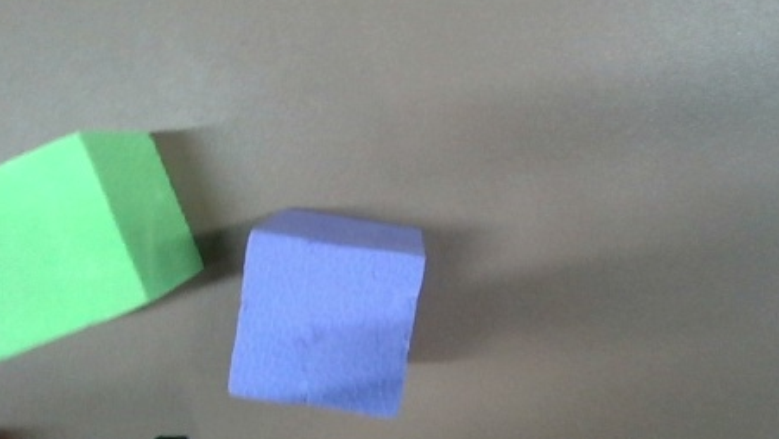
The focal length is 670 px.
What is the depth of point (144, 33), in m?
0.266
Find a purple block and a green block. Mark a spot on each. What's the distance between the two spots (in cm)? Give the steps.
Purple block: at (330, 289), depth ≈ 22.3 cm
Green block: at (57, 241), depth ≈ 21.8 cm
Gap across the image ≈ 9.0 cm
Depth gap = 22.3 - 21.8 = 0.5 cm
Straight-line distance = √(gap across the image² + depth gap²) = √(9.0² + 0.5²) = 9.0 cm
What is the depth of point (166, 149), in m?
0.272
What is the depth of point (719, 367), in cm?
29.4
